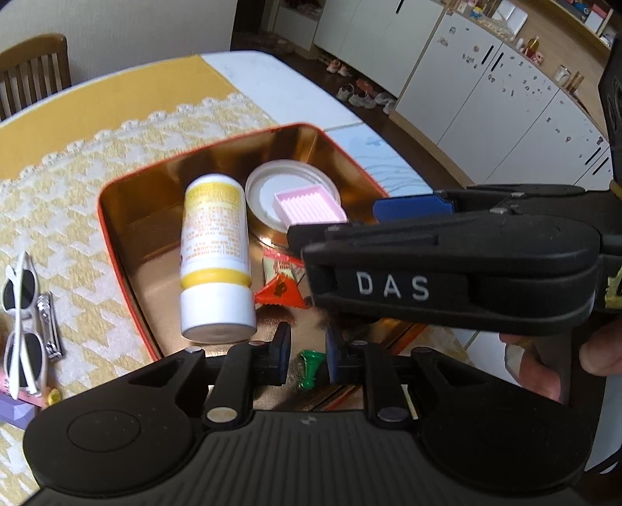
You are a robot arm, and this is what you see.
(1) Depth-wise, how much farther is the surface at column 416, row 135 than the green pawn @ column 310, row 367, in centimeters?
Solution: 159.6
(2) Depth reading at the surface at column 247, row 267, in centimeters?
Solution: 16.6
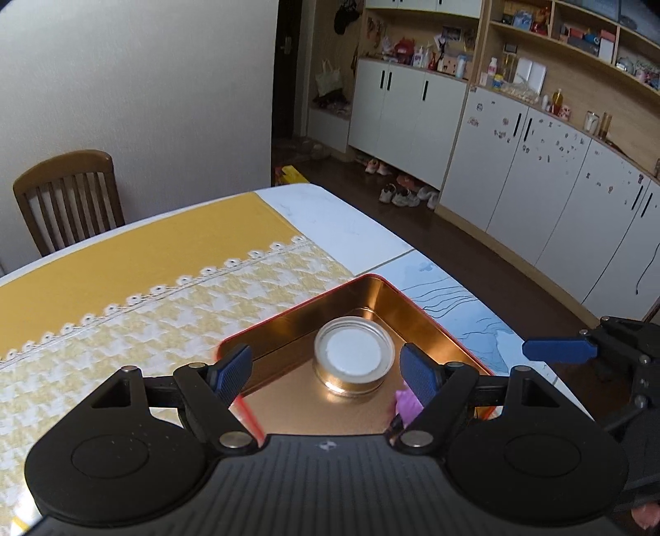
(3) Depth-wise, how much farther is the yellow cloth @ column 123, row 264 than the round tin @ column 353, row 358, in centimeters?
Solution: 9.8
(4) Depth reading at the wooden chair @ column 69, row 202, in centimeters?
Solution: 77.0
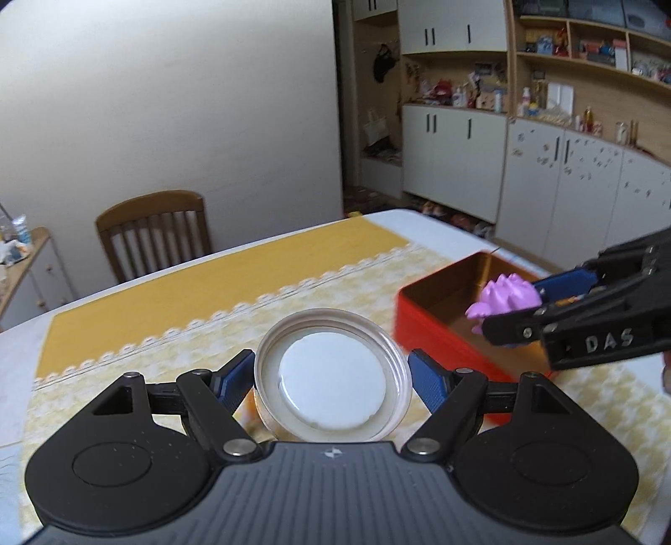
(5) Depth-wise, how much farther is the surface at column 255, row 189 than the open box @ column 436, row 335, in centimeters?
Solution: 93.6
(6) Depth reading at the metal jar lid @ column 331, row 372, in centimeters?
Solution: 12.6
